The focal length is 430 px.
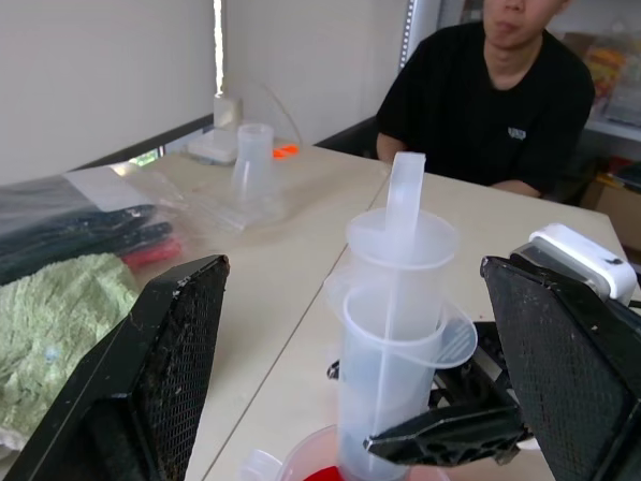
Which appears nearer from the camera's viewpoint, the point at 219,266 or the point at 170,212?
the point at 219,266

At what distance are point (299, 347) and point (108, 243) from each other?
22.6cm

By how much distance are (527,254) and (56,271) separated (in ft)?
1.289

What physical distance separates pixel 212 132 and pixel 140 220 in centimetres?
38.2

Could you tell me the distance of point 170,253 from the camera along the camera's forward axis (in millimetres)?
500

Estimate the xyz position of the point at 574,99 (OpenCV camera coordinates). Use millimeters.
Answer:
(566, -315, 942)

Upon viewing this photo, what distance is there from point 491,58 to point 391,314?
97.1 centimetres

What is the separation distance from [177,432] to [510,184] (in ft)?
3.616

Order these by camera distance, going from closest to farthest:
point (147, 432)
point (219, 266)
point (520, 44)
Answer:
point (147, 432) < point (219, 266) < point (520, 44)

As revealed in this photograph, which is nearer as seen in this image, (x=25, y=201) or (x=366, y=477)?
(x=366, y=477)

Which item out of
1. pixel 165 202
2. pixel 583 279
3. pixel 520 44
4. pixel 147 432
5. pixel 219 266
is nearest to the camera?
pixel 147 432

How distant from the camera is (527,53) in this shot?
0.921 meters

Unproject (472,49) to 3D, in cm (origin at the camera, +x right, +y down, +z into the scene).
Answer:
(35.1, -44.1, 97.6)

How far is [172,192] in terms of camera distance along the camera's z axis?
57.0 centimetres

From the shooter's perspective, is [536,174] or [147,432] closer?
[147,432]

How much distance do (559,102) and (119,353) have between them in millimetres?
1098

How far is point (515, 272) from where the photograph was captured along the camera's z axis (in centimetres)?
8.9

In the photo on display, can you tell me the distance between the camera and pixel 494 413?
185 mm

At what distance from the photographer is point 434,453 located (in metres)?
0.175

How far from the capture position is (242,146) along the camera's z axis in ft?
1.836

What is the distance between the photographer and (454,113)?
1031 millimetres

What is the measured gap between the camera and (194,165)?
0.742 metres

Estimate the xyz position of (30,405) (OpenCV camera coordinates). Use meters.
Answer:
(-0.203, 0.115, 0.292)
